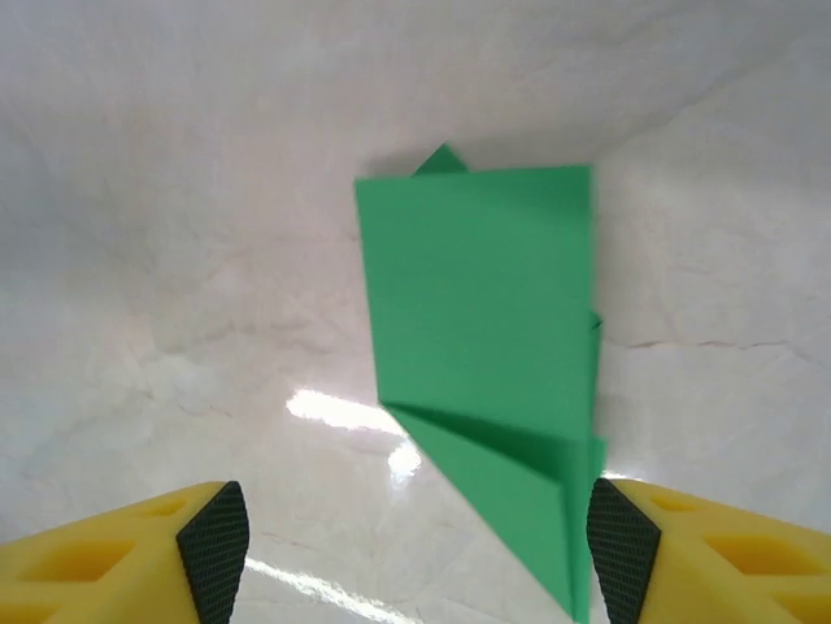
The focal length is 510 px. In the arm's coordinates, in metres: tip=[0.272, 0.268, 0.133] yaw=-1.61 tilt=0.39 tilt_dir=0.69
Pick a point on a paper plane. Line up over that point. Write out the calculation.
Paper plane: pixel (483, 324)
Where the gripper would land: (491, 355)
Offset right in the picture ≈ -0.003 m
Offset up in the picture ≈ 0.012 m
Picture right, in the arm's axes = (cos(yaw), sin(yaw)) = (cos(-1.61), sin(-1.61)) = (-0.039, -0.999)
Picture up, in the arm's axes = (-sin(yaw), cos(yaw)) = (0.999, -0.039)
Move = offset right × picture right + offset up × picture up = -0.003 × (-0.039, -0.999) + 0.012 × (0.999, -0.039) = (0.012, 0.003) m
Goal = tip + move = (0.272, 0.268) + (0.012, 0.003) = (0.284, 0.271) m
Length of the move = √(0.012² + 0.003²) = 0.012 m
Lined up before the move (within 0.02 m)? 0.012 < 0.02, so yes
